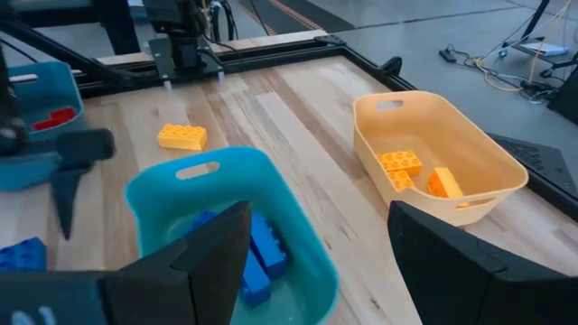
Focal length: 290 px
Q: In a Ken Burns effect going from the yellow brick at pixel 179,136 to the yellow block at pixel 404,180, does the view drift left or right?
A) left
B) right
A: B
Q: The teal bin at pixel 169,199 sits toward which compass direction, east or west, if this photo was taken with the camera level and looking north?
A) east
B) west
A: B
Q: If the photo were rotated 360 degrees, which side would the yellow block at pixel 404,180 end up on, left or right?
A) right
B) left
A: A
Q: Consider two claims. First: the blue block at pixel 272,257 is farther from the lens than the yellow brick at pixel 179,136. Second: the yellow brick at pixel 179,136 is farther from the lens than the blue block at pixel 272,257. Which one is wrong, the second claim or the first claim?
A) the first claim
B) the second claim
A: A
Q: Once the photo is flipped left to right, which side of the frame holds the yellow brick at pixel 179,136, right or left?
A) right
B) left
A: A
